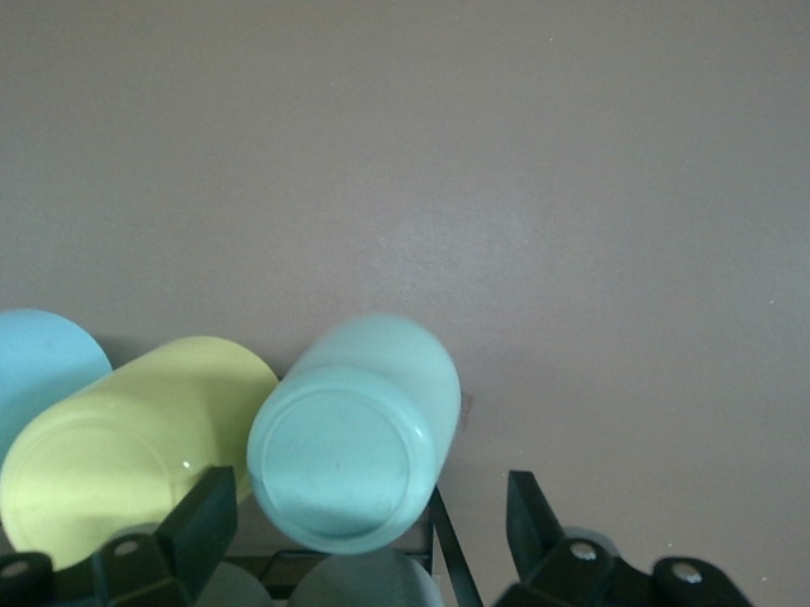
At what distance from the camera does the blue cup at (52, 359) appear, in millimeters?
Answer:
188 mm.
I'm trying to aim at the blue cup at (52, 359) — tell me the sideways and up/down shift. Measure in millimeters.
Answer:
Left: 127 mm; up: 36 mm.
pointing at the pale mint cup at (349, 439): required horizontal and vertical move
Measure in millimeters.
Answer:
Left: 6 mm; up: 23 mm.
Please report the left/right offset of the yellow cup at (103, 464) from the gripper. Measure in millimeters.
Answer:
Left: 74 mm.
Should the arm shift up or down, in the image from its camera, to be aimed at the yellow cup at (103, 464)?
Answer:
Up.
